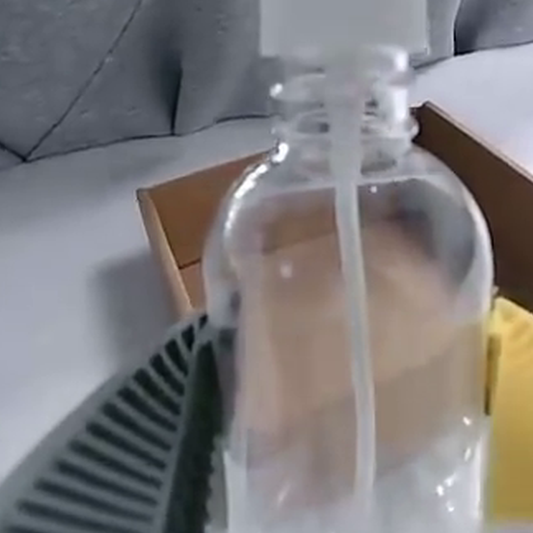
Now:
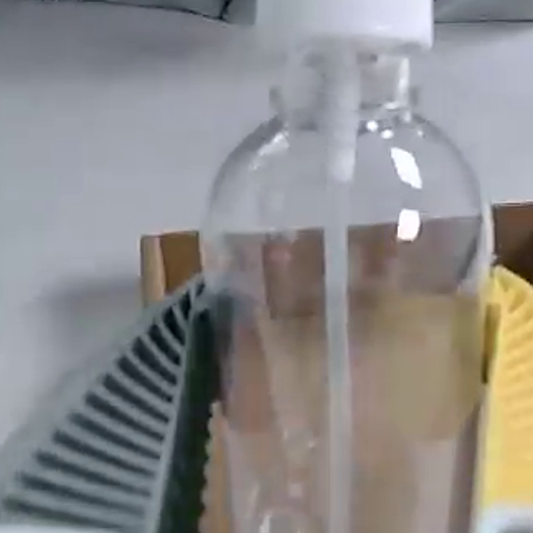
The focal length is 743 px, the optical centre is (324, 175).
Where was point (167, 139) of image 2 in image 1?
hidden
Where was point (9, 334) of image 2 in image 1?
[54, 374]
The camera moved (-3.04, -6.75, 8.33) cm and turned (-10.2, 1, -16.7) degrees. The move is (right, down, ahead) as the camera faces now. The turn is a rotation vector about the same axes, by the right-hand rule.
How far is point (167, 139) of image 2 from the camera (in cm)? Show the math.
Match in image 1: hidden, so can't triangulate
Estimated depth ≈ 37.1 cm
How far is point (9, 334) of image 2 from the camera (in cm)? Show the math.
Match in image 1: (54, 374)
Lens distortion: small
Corrected for the turn = (54, 374) rotated by (10.2, -1, 16.7) degrees = (19, 154)
Disparity in y = 154 - 334 = -180 px
Pixels from centre = 154 - 175 = -21 px
Depth = (focal length * move down - pixels from centre * move ahead) / disparity = (743 * (-6.75) - (-21) * 8.33) / (-180) = (-5015.25 - (-174.93)) / (-180) = -4840.32 / (-180) = 26.9 cm
